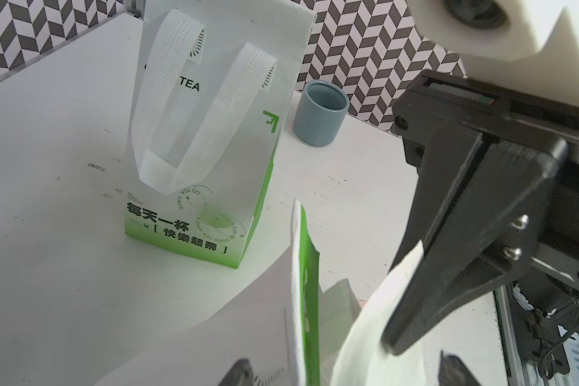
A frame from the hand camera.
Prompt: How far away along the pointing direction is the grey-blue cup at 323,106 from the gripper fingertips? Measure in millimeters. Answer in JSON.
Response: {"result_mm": 442}

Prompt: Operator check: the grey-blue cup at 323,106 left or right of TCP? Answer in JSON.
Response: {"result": "left"}

